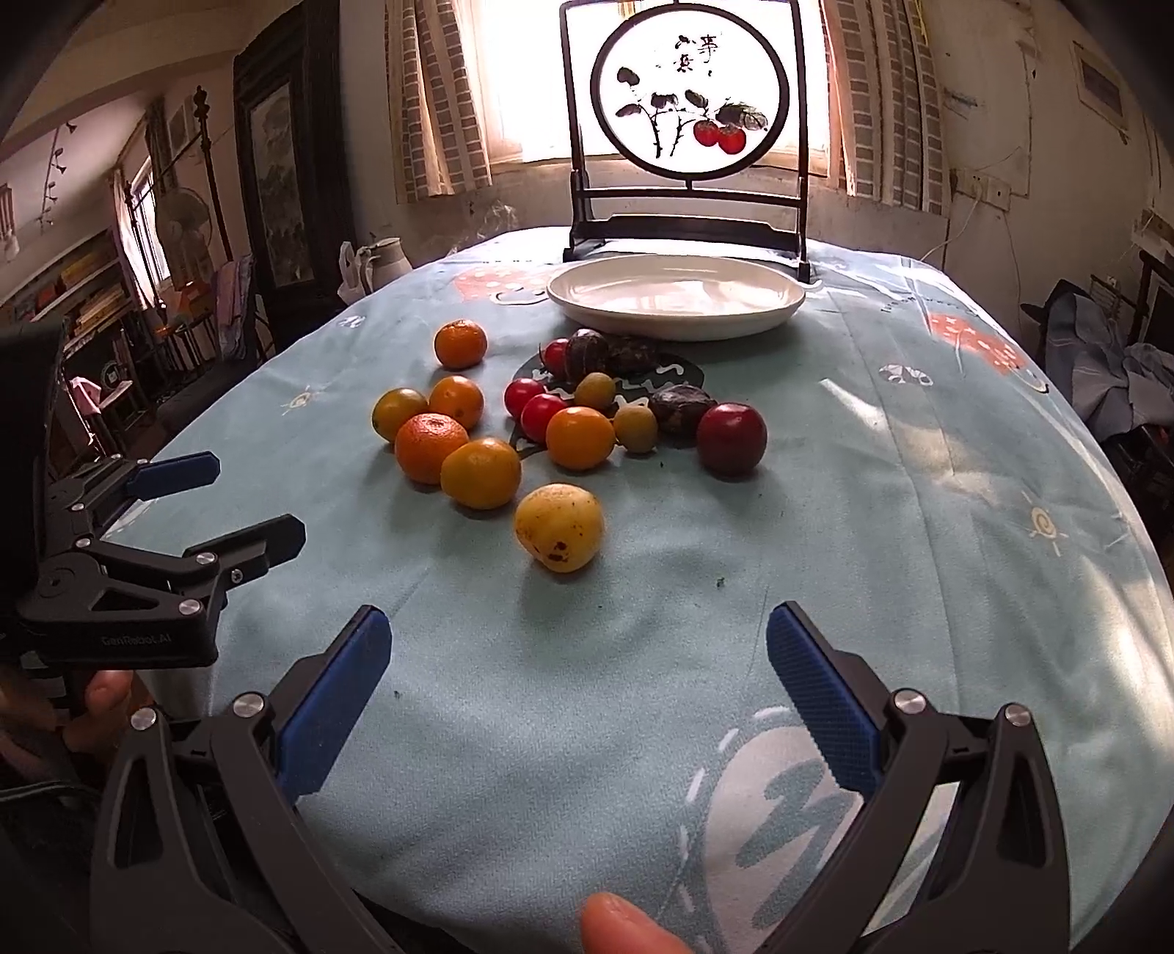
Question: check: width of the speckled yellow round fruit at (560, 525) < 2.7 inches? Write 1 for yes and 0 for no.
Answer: 1

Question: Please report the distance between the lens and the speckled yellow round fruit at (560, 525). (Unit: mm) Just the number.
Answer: 184

